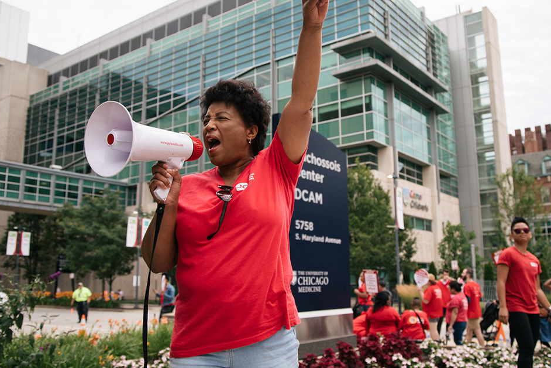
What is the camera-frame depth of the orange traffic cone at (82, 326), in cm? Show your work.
Opposite edges: (82, 315), (82, 336)
Real size across the view ≈ 29.7 cm
Size in pixels = 336 - 315 = 21 px
Focal length ≈ 480 px
Distance from the camera = focal length × real size / size in pixels = 480 × 29.7 / 21 = 678.9 cm
